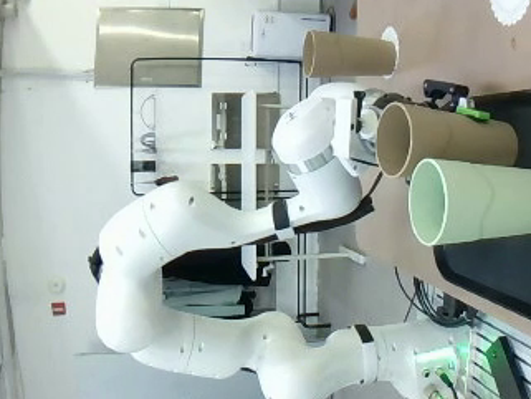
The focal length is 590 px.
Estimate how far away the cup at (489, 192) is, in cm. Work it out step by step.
True size ≈ 7.2 cm
Endpoints: (489, 166), (489, 237)
Apparent size = 237 - 166 = 71 px
Depth = focal length × true size / apparent size = 590 × 7.2 / 71 = 59.8 cm
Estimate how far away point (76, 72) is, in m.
4.05
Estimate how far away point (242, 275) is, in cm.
422.4
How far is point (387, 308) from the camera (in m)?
3.30
